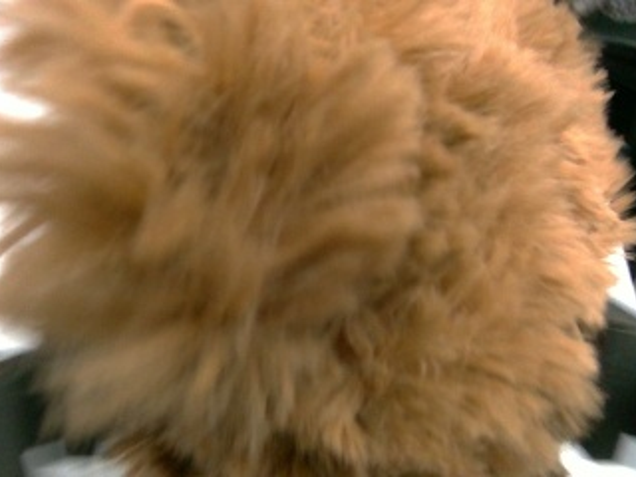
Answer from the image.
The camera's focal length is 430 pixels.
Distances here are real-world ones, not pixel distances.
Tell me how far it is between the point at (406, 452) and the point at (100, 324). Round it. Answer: Roughly 2in.
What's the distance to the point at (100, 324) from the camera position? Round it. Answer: Close to 2in.
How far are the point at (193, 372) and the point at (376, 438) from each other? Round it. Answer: Estimated: 1in.
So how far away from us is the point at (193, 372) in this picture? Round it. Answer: I'd say 2in.
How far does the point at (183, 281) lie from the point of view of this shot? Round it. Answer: Approximately 2in.
